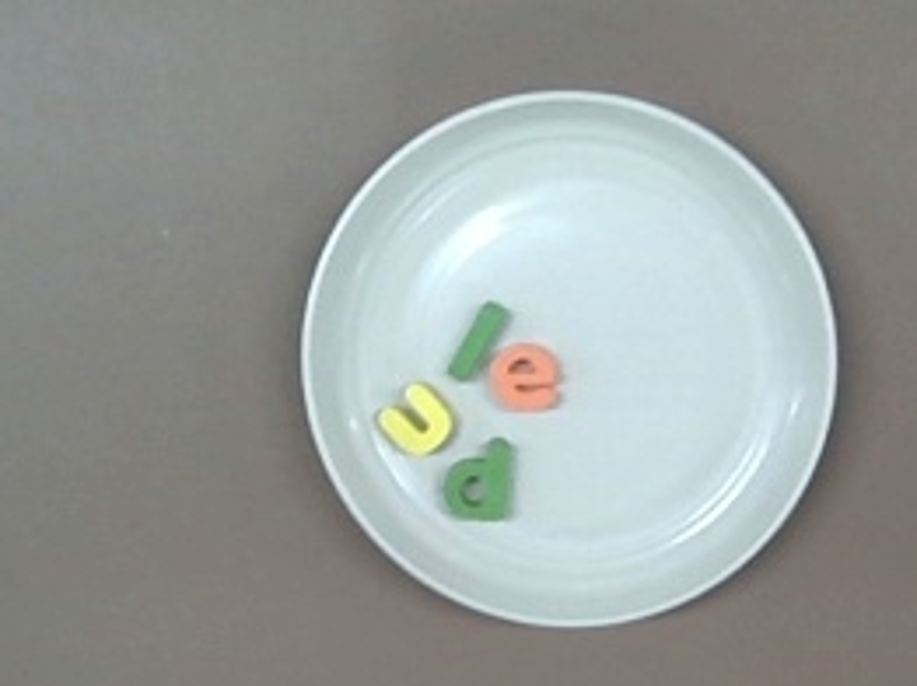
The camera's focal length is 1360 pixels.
To fit around the beige plate at (680, 246), the fingers should spread 0.199 m.
